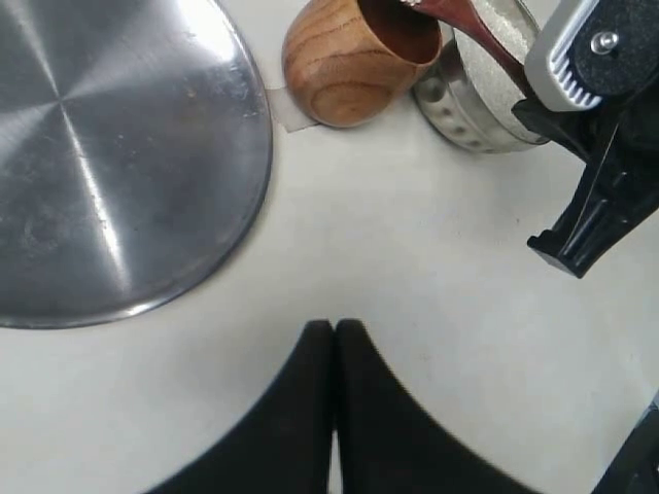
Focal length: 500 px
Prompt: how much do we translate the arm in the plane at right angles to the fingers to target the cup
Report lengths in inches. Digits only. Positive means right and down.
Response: +0.5, -2.4

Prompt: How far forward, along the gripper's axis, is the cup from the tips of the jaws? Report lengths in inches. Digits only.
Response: 6.9

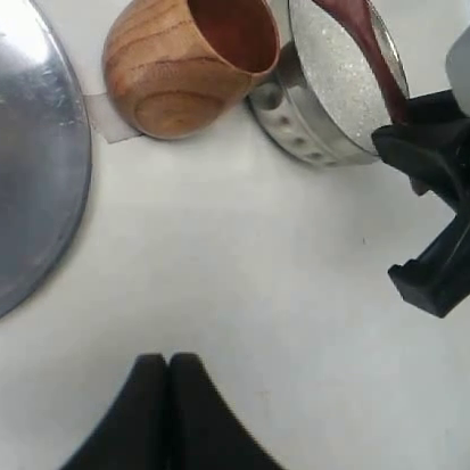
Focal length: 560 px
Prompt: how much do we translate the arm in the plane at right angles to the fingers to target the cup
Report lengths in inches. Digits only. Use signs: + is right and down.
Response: +0.4, -2.4

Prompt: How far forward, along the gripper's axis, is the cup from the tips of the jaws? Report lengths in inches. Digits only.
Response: 6.9

